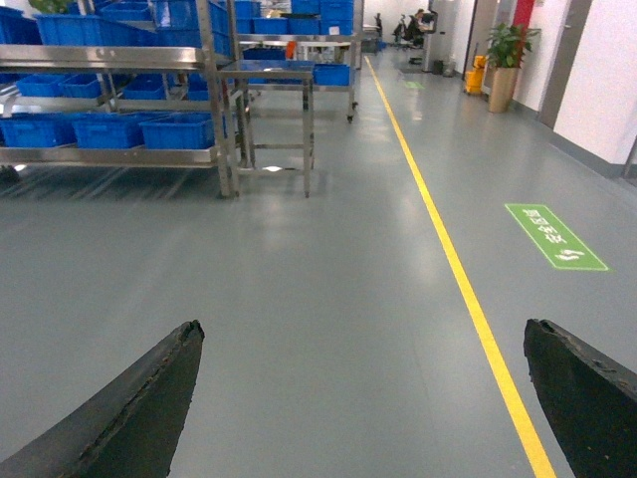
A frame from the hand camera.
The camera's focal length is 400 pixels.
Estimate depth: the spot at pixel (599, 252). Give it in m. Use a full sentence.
The camera sees the spot at pixel (599, 252) at a depth of 2.08m.
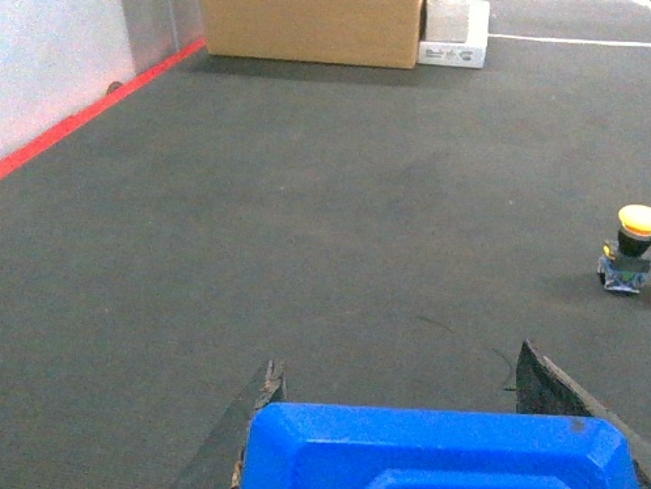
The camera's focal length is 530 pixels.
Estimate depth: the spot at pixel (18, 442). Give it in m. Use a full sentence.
The camera sees the spot at pixel (18, 442) at a depth of 0.37m.
